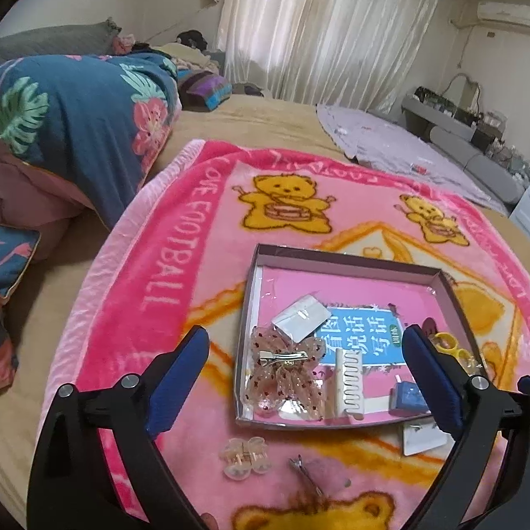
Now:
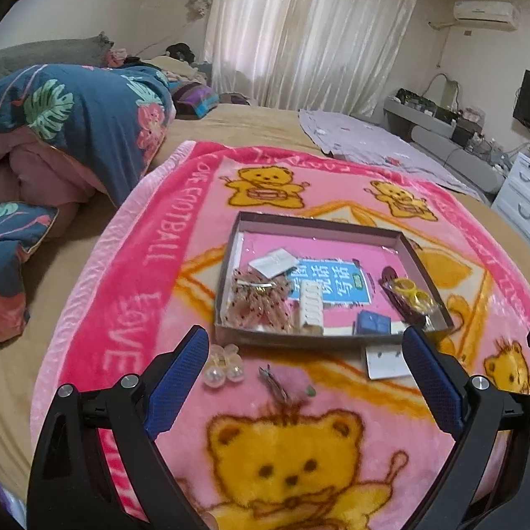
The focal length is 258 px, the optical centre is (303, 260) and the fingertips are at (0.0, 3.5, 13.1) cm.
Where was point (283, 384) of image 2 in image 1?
[318, 481]
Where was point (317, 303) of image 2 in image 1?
[357, 382]
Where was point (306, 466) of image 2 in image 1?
out of view
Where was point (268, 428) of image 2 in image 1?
[299, 517]
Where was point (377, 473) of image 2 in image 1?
out of view
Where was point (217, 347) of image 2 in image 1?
[240, 440]
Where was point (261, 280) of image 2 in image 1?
[289, 347]
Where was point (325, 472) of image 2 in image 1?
out of view
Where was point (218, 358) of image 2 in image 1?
[241, 452]
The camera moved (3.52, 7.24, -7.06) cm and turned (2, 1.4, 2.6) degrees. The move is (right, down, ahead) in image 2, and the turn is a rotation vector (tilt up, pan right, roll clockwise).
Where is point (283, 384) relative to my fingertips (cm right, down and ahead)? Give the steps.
In image 1: (318, 481)
Lens distortion: too large to triangulate
Estimated depth ≈ 21.6 cm
Right of the camera ≈ -1.8 cm
Down from the camera ≈ 11.3 cm
Offset = (right, down, depth) - fingertips = (-1.8, 11.3, 21.6) - (0.0, 3.5, 13.1) = (-1.8, 7.8, 8.5) cm
Would the fingertips close on that exact spot? no
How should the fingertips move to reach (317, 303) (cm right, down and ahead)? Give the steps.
In image 1: (357, 382)
Lens distortion: too large to triangulate
Estimated depth ≈ 28.9 cm
Right of the camera = (x - centre x) * depth / focal length = (317 - 303) * 28.9 / 258 = 1.6 cm
Down from the camera = (y - centre y) * depth / focal length = (303 - 260) * 28.9 / 258 = 4.8 cm
Offset = (right, down, depth) - fingertips = (1.6, 4.8, 28.9) - (0.0, 3.5, 13.1) = (1.6, 1.3, 15.8) cm
Would the fingertips close on that exact spot? no
